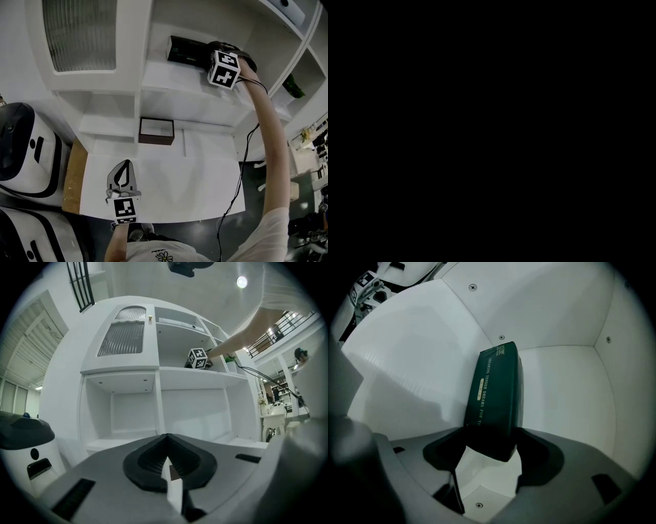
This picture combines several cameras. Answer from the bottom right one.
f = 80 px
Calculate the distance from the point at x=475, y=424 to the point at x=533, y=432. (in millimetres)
Around 75 millimetres.

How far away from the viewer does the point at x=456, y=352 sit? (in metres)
It's 0.106 metres away.

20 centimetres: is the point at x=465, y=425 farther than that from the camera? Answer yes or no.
no

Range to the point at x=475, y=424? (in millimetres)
The camera is 104 millimetres from the point at x=475, y=424.

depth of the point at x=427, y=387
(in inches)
Depth: 2.9 inches.

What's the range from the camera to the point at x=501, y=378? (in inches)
I'd estimate 4.2 inches.

